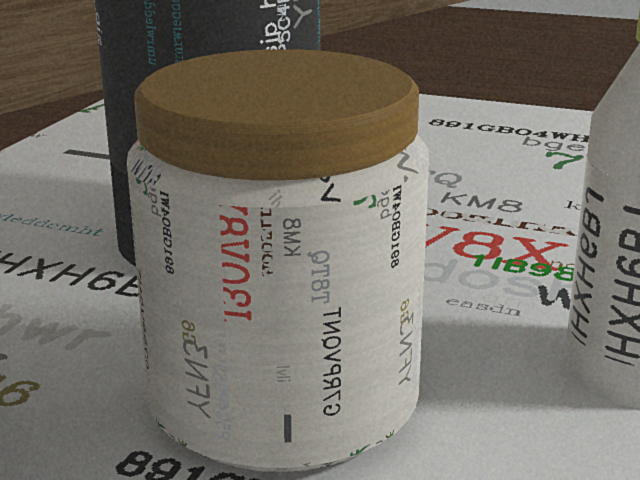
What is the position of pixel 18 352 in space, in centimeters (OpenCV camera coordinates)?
(-10.5, 3.9, 35.4)

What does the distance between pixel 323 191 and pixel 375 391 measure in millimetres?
64

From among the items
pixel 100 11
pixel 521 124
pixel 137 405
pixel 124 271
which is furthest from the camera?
pixel 521 124

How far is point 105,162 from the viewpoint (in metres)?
0.53

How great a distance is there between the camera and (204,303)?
0.879 feet

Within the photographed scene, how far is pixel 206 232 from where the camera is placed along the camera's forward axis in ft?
0.85

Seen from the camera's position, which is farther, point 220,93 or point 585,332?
point 585,332

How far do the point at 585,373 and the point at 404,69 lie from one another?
342.4cm

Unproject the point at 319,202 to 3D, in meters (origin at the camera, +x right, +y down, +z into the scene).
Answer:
(0.000, -0.009, 0.254)

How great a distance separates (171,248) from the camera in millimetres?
267

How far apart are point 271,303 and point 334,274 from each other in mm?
18

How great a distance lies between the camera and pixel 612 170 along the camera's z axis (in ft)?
0.98

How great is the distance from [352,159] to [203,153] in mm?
37

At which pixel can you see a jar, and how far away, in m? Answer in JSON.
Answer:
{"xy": [279, 253], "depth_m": 0.257}

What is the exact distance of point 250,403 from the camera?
27.7 centimetres

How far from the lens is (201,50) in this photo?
365 mm

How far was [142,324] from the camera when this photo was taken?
0.30m

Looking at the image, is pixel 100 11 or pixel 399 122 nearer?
pixel 399 122
